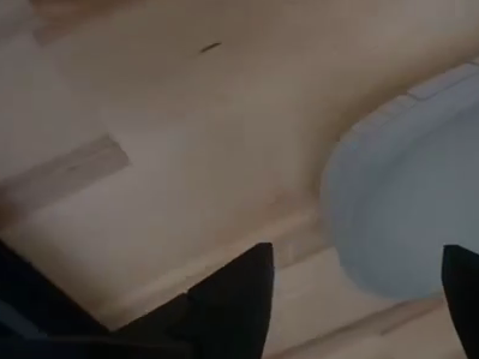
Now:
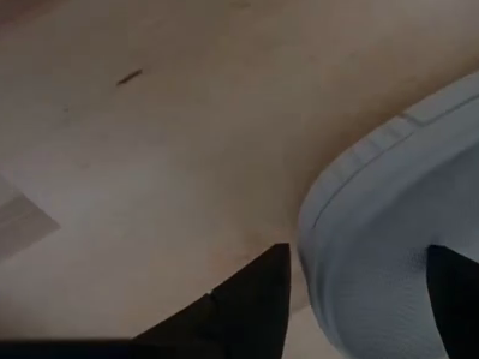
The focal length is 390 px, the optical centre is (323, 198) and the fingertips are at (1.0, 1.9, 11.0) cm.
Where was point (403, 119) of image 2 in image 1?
[407, 96]
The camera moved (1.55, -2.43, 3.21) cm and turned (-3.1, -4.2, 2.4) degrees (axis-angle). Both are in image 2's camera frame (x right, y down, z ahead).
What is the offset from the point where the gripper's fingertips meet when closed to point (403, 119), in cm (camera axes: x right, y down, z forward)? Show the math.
Same point in image 1: (407, 96)
Lens distortion: small
Corrected for the turn = (407, 96) rotated by (3.1, 4.2, -2.4) degrees = (434, 67)
Parallax in y = 67 - 119 = -52 px
Pixels from centre = 67 - 198 = -131 px
Depth = (focal length * move down - pixels from centre * move ahead) / parallax = (390 * (-2.43) - (-131) * 3.21) / (-52) = (-947.7 - (-420.51)) / (-52) = -527.19 / (-52) = 10.1 cm
Right of the camera = (x - centre x) * depth / focal length = (403 - 323) * 10.1 / 390 = 2.1 cm
Down from the camera = (y - centre y) * depth / focal length = (119 - 198) * 10.1 / 390 = -2.0 cm
From the fingertips = (right, down, depth) - fingertips = (2.1, -2.0, 10.1) - (1.0, 1.9, 11.0) = (1.1, -3.9, -0.9) cm
Between the fingers? no
